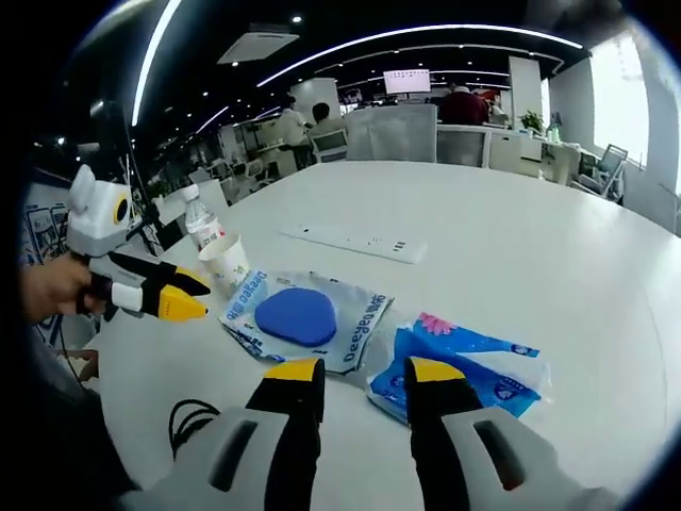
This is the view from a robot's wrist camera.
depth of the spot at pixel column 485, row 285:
26 cm
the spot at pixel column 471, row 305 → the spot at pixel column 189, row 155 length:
603 cm
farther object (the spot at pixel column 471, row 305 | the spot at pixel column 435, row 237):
the spot at pixel column 435, row 237
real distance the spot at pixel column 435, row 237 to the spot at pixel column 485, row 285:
13 cm
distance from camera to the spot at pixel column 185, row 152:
369 cm
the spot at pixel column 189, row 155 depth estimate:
380 cm
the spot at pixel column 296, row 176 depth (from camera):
93 cm
